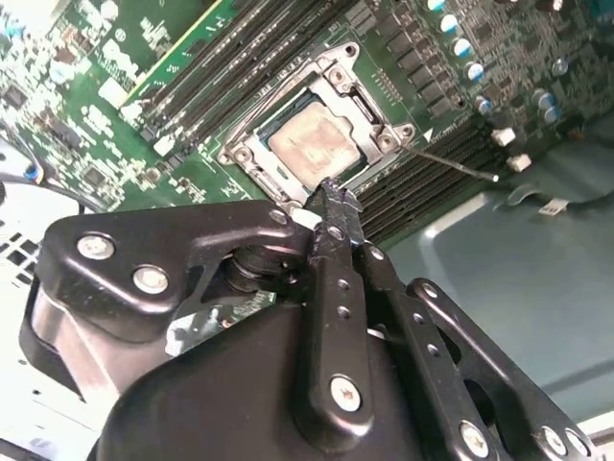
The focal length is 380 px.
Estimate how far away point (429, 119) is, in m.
0.217
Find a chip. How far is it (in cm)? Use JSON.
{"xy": [312, 144], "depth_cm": 21.8}
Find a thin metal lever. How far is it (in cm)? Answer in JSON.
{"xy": [451, 163], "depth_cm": 22.5}
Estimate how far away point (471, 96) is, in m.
0.209
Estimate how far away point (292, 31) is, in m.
0.193
